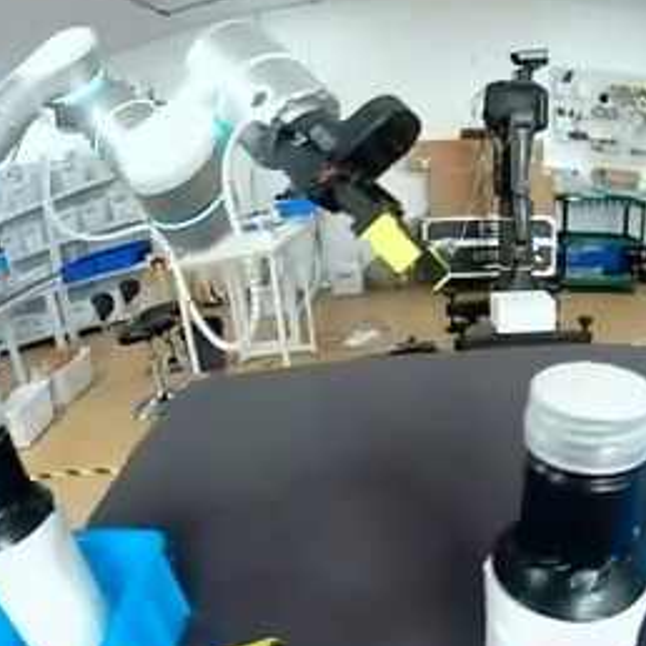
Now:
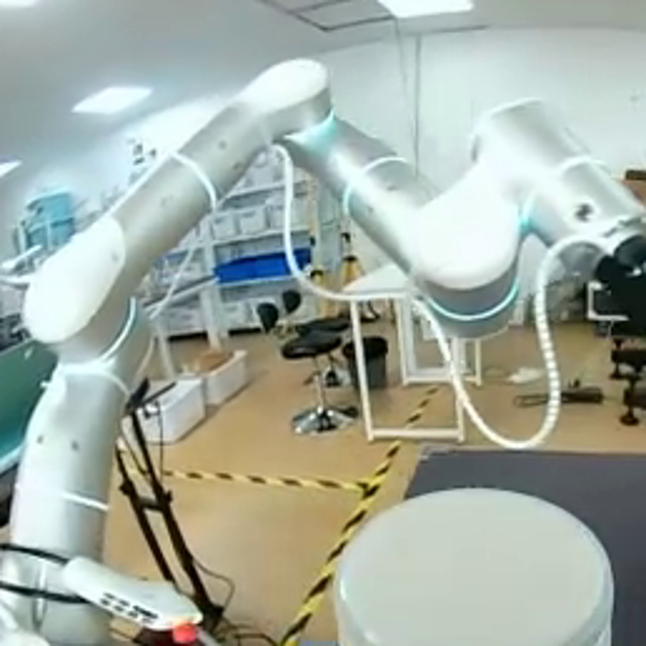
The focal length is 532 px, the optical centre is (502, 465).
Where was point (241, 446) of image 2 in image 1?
[88, 442]
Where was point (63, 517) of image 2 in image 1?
out of view
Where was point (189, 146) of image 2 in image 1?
out of view
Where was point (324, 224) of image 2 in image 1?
hidden
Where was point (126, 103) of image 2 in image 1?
out of view
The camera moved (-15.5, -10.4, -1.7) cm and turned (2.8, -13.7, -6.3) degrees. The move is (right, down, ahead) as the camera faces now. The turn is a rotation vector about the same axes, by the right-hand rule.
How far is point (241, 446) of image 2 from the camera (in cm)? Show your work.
In image 1: (88, 442)
Lens distortion: too large to triangulate
Depth ≈ 240.0 cm
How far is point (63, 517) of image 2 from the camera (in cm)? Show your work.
In image 1: out of view, so can't triangulate
Depth ≈ 40.2 cm
